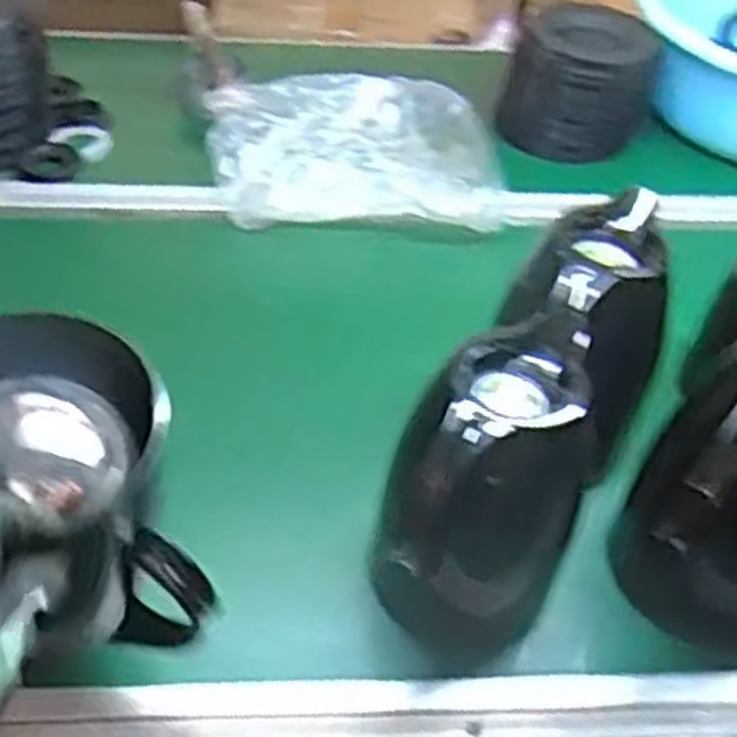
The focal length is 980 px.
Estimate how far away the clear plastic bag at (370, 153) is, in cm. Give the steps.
Endpoints: (206, 148), (495, 152)
Actual size ≈ 29.3 cm
Size in pixels = √((495 - 206)² + (152 - 148)²) = 289 px
Distance = focal length × actual size / size in pixels = 980 × 29.3 / 289 = 99.4 cm
